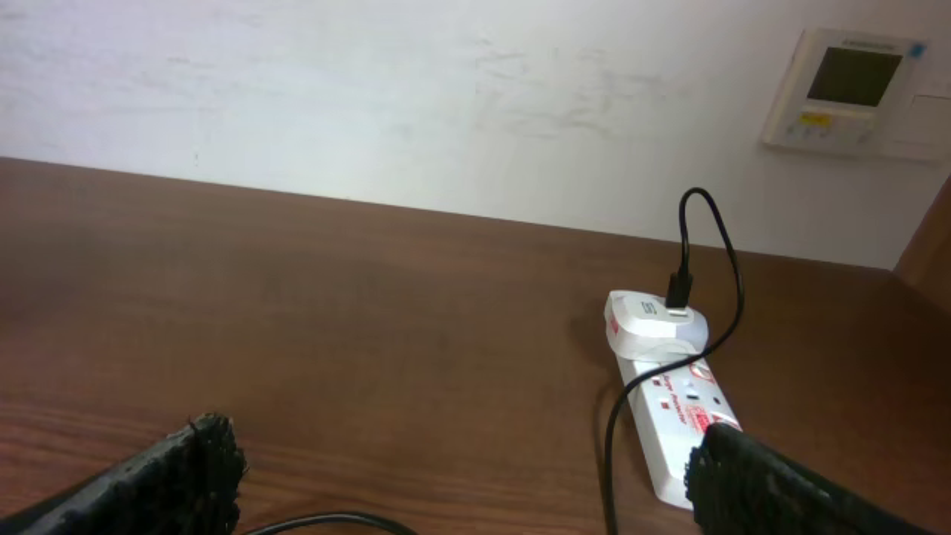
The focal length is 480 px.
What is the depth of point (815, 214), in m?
0.610
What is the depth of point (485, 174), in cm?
60.4
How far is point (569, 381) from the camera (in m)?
0.373
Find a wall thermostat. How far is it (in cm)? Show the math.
Position in the image: (843, 91)
Opposite edges: (782, 85), (908, 100)
Size in pixels = √((908 - 782)² + (100 - 85)²) = 127 px
Actual size ≈ 14.0 cm
Depth = focal length × actual size / size in pixels = 480 × 14.0 / 127 = 52.9 cm
